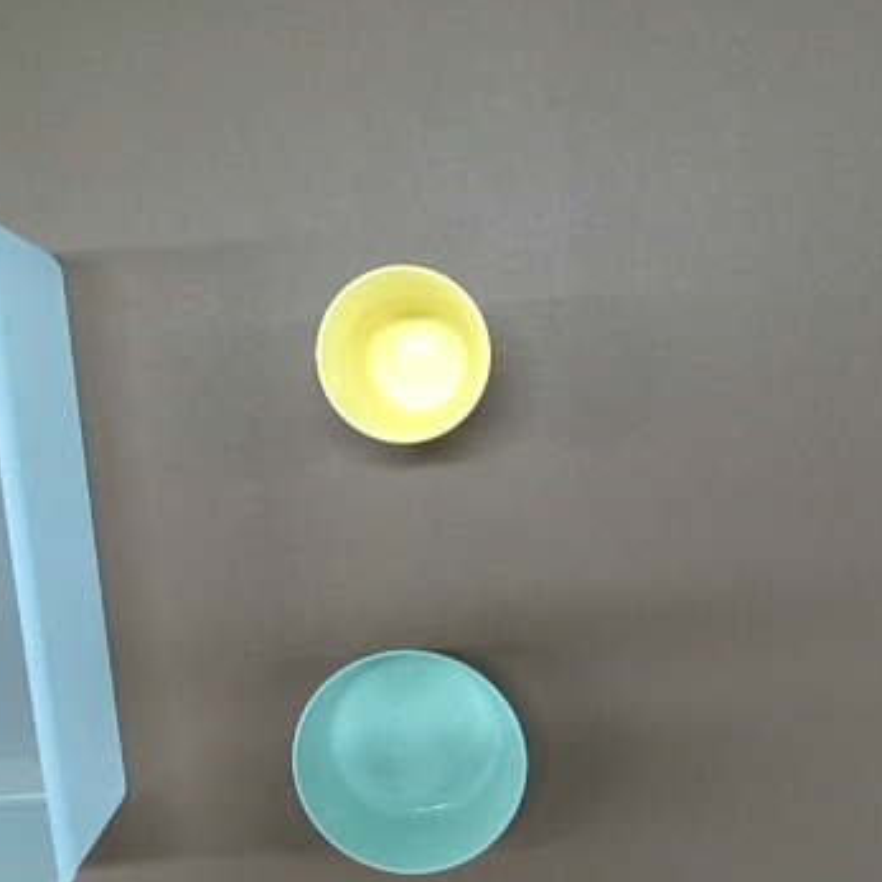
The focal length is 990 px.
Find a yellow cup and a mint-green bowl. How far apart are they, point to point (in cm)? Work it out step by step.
Yellow cup: at (405, 349), depth ~ 51.2 cm
Mint-green bowl: at (410, 748), depth ~ 55.0 cm
Gap across the image ~ 21.4 cm
Depth gap = 55.0 - 51.2 = 3.8 cm
Distance = sqrt(gap across the image**2 + depth gap**2) = sqrt(21.4**2 + 3.8**2) = 21.7 cm
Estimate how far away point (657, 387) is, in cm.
51.2
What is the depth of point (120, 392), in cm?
52.1
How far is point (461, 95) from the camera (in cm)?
49.1
